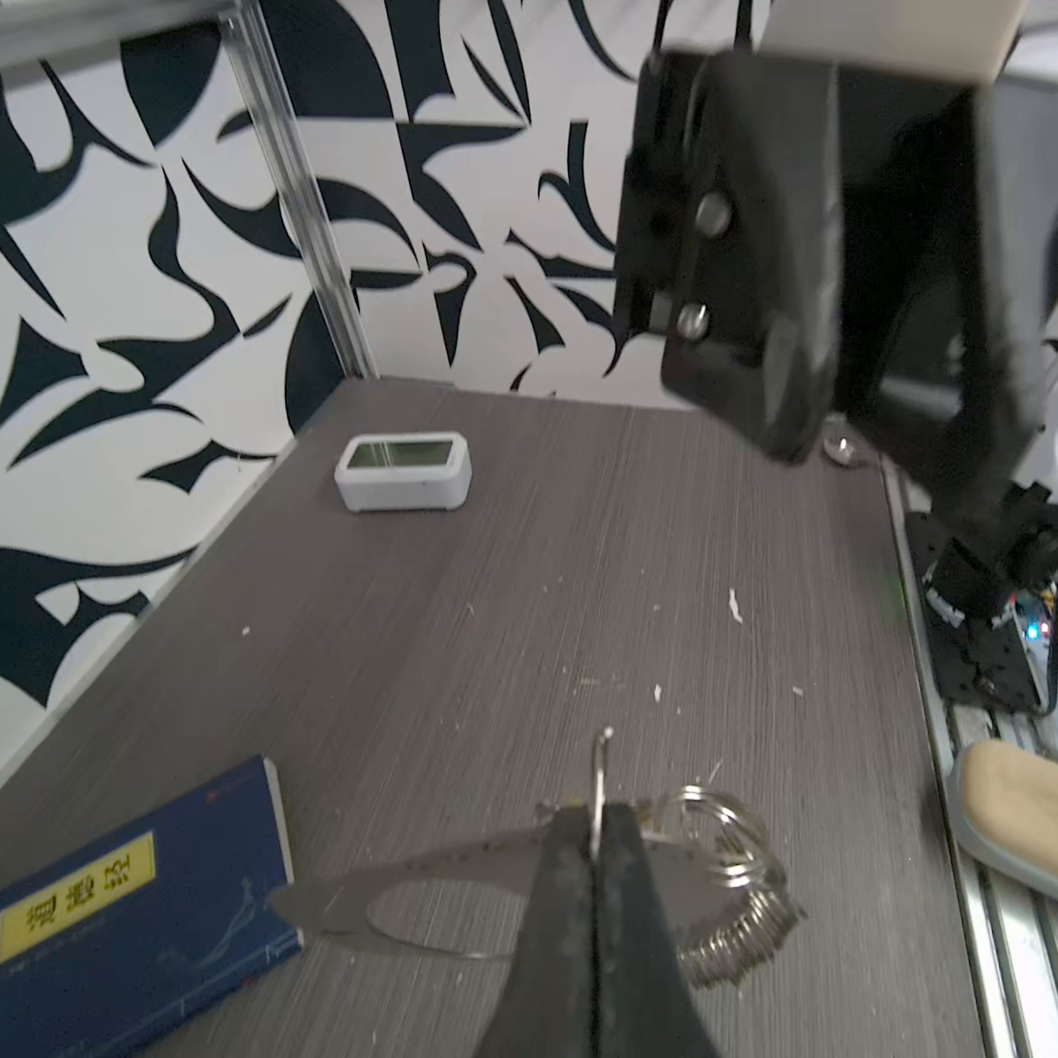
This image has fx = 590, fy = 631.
If this photo were flipped top-to-bottom, on which side of centre would the blue book be: left or right?
=> left
Using clock directions with 12 straight ahead, is the blue book nearer 9 o'clock or 3 o'clock for someone in front of the camera facing it?
=> 3 o'clock
